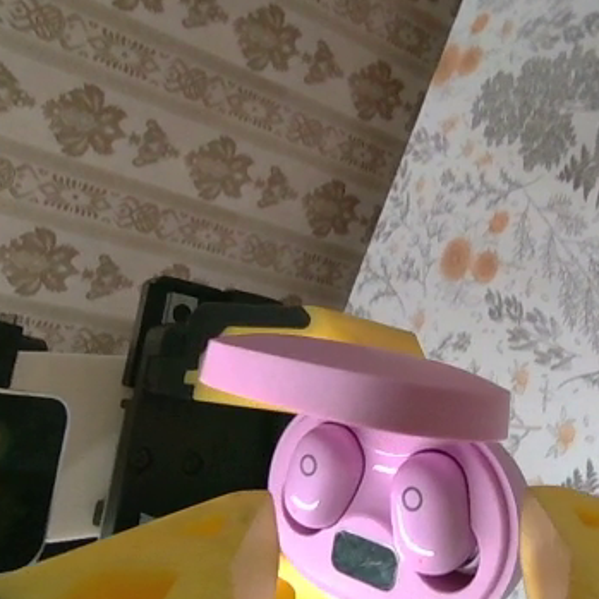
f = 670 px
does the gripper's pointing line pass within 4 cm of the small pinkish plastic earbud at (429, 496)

Yes.

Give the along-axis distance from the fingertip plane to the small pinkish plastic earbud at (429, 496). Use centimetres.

2.2

